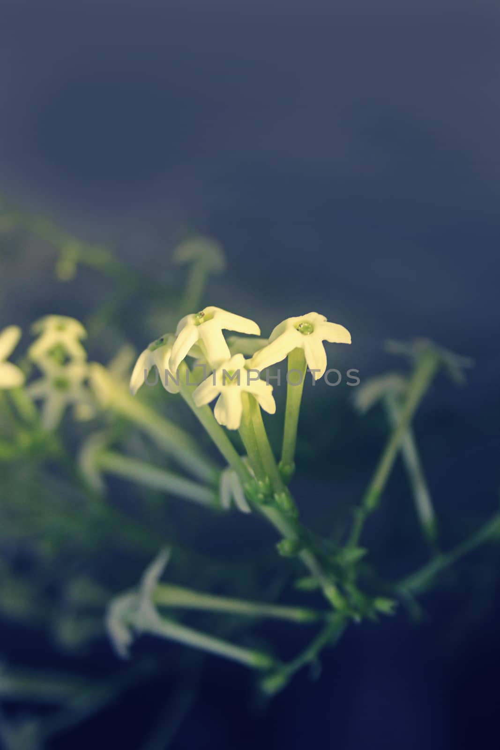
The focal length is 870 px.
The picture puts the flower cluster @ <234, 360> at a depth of 8 cm.
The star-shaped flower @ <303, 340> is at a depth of 8 cm.
